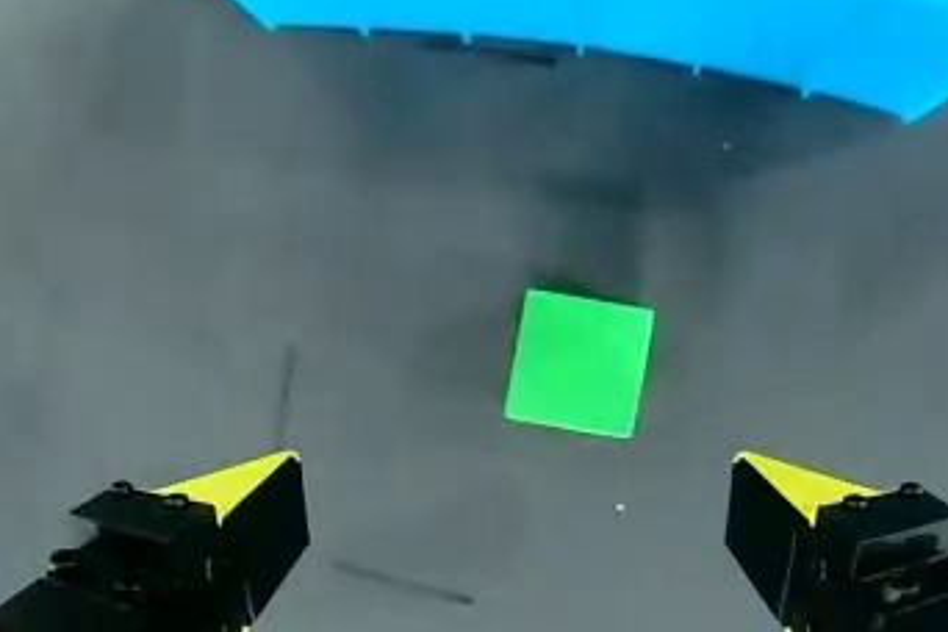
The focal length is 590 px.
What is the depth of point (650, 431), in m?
0.153
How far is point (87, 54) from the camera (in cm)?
18.5
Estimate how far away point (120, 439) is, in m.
0.165
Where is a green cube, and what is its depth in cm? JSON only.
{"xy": [583, 347], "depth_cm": 13.0}
